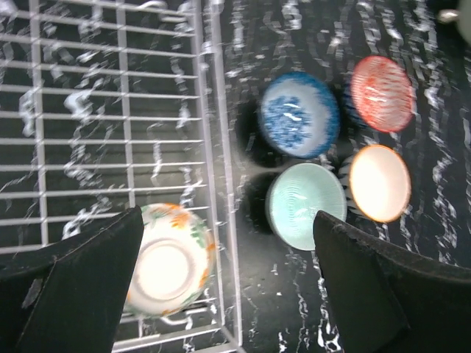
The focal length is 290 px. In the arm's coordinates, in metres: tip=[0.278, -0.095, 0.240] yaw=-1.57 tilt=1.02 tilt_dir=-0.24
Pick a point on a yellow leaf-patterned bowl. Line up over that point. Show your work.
Yellow leaf-patterned bowl: at (177, 253)
Where the gripper would land: (175, 211)
Gap right in the picture ≈ 0.000 m
Gap up in the picture ≈ -0.039 m
Picture right, in the arm's axes = (cos(yaw), sin(yaw)) = (cos(-1.57), sin(-1.57)) = (0.001, -1.000)
Picture up, in the arm's axes = (-sin(yaw), cos(yaw)) = (1.000, 0.001)
Move = gap right × picture right + gap up × picture up = 0.000 × (0.001, -1.000) + (-0.039) × (1.000, 0.001) = (-0.039, 0.000) m
Goal = tip + move = (0.278, -0.095) + (-0.039, 0.000) = (0.239, -0.095) m
Distance to move = √((-0.039)² + 0.000²) = 0.039 m
Lined up to begin with (within 0.02 m)? 0.039 ≥ 0.02, so no
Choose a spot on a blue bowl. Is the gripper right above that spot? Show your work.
Blue bowl: at (298, 117)
Where the gripper would land: (175, 211)
Gap right in the picture ≈ 0.187 m
Gap up in the picture ≈ 0.137 m
Picture right, in the arm's axes = (cos(yaw), sin(yaw)) = (cos(-1.57), sin(-1.57)) = (0.001, -1.000)
Picture up, in the arm's axes = (-sin(yaw), cos(yaw)) = (1.000, 0.001)
Move = gap right × picture right + gap up × picture up = 0.187 × (0.001, -1.000) + 0.137 × (1.000, 0.001) = (0.137, -0.187) m
Goal = tip + move = (0.278, -0.095) + (0.137, -0.187) = (0.415, -0.282) m
Distance to move = √(0.137² + (-0.187)²) = 0.232 m
Lined up (within 0.02 m)? 0.232 ≥ 0.02, so no
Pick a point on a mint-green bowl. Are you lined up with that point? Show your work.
Mint-green bowl: at (306, 189)
Where the gripper would land: (175, 211)
Gap right in the picture ≈ 0.186 m
Gap up in the picture ≈ 0.030 m
Picture right, in the arm's axes = (cos(yaw), sin(yaw)) = (cos(-1.57), sin(-1.57)) = (0.001, -1.000)
Picture up, in the arm's axes = (-sin(yaw), cos(yaw)) = (1.000, 0.001)
Move = gap right × picture right + gap up × picture up = 0.186 × (0.001, -1.000) + 0.030 × (1.000, 0.001) = (0.030, -0.186) m
Goal = tip + move = (0.278, -0.095) + (0.030, -0.186) = (0.308, -0.281) m
Distance to move = √(0.030² + (-0.186)²) = 0.188 m
Lined up (within 0.02 m)? 0.188 ≥ 0.02, so no
